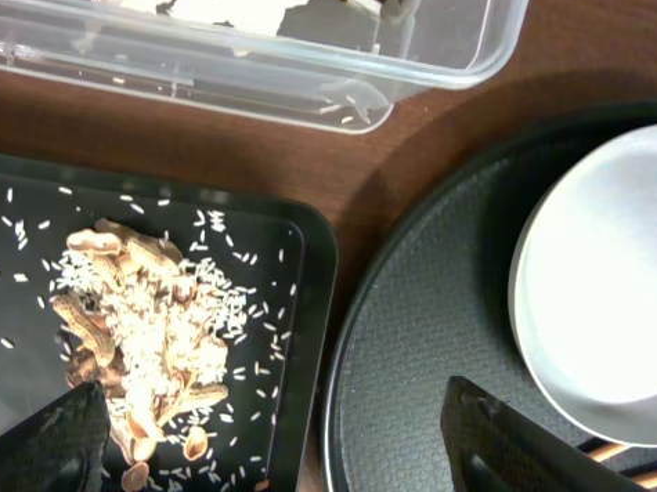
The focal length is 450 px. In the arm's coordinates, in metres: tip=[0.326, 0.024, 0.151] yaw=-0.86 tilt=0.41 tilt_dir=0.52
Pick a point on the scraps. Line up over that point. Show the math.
Scraps: at (147, 326)
Going straight down, the gripper lands at: (254, 289)
Error right in the image ≈ -0.055 m
Error up in the image ≈ -0.017 m
Image right, in the arm's axes = (cos(yaw), sin(yaw)) = (cos(-0.86), sin(-0.86)) = (0.652, -0.758)
Image up, in the arm's axes = (-sin(yaw), cos(yaw)) = (0.758, 0.652)
Move = error right · image right + error up · image up = -0.055 · (0.652, -0.758) + (-0.017) · (0.758, 0.652) = (-0.049, 0.031) m
New position = tip + move = (0.326, 0.024) + (-0.049, 0.031) = (0.277, 0.055) m
Distance to move = √((-0.049)² + 0.031²) = 0.058 m
Lined up to begin with (within 0.02 m)? 0.058 ≥ 0.02, so no
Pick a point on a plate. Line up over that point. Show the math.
Plate: at (624, 272)
Going straight down, the gripper lands at: (254, 289)
Error right in the image ≈ 0.226 m
Error up in the image ≈ 0.008 m
Image right, in the arm's axes = (cos(yaw), sin(yaw)) = (cos(-0.86), sin(-0.86)) = (0.652, -0.758)
Image up, in the arm's axes = (-sin(yaw), cos(yaw)) = (0.758, 0.652)
Move = error right · image right + error up · image up = 0.226 · (0.652, -0.758) + 0.008 · (0.758, 0.652) = (0.153, -0.166) m
New position = tip + move = (0.326, 0.024) + (0.153, -0.166) = (0.479, -0.142) m
Distance to move = √(0.153² + (-0.166)²) = 0.226 m
Lined up to begin with (within 0.02 m)? 0.226 ≥ 0.02, so no
